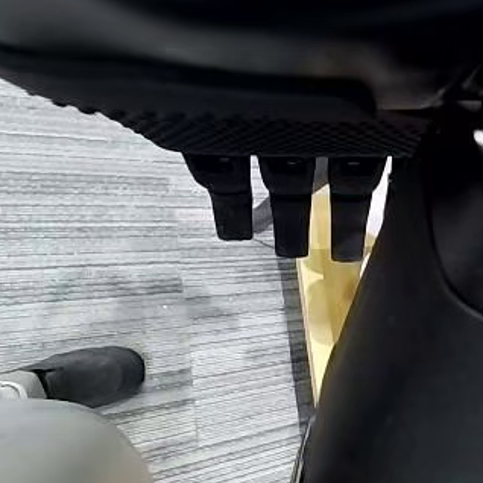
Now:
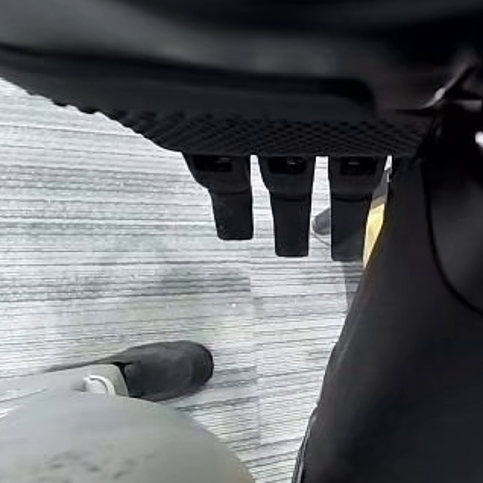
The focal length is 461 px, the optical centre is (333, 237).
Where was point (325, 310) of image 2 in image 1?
[262, 308]
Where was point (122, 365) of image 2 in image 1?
[42, 372]
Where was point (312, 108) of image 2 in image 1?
on the gripper
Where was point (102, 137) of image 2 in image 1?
[17, 138]
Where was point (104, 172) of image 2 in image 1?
[19, 173]
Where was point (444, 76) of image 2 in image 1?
on the gripper
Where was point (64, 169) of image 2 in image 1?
out of view
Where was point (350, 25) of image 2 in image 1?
on the gripper
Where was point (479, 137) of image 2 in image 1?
on the gripper
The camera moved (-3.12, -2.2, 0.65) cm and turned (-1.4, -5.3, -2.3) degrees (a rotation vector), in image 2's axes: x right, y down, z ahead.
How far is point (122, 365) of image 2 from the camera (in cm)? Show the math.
Match in image 1: (42, 372)
Lens distortion: small
Corrected for the turn = (42, 372) rotated by (1.4, 5.3, 2.3) degrees = (96, 343)
Parallax in x = 96 - 122 = -26 px
Pixels from centre = 96 - 333 = -237 px
Depth = (focal length * move right - pixels from centre * move ahead) / parallax = (461 * (-3.12) - (-237) * 0.65) / (-26) = (-1438.32 - (-154.05)) / (-26) = -1284.27 / (-26) = 49.4 cm
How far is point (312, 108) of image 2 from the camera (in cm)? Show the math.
Match in image 1: it moves with the camera, so can't triangulate
Estimated depth ~ 6.1 cm
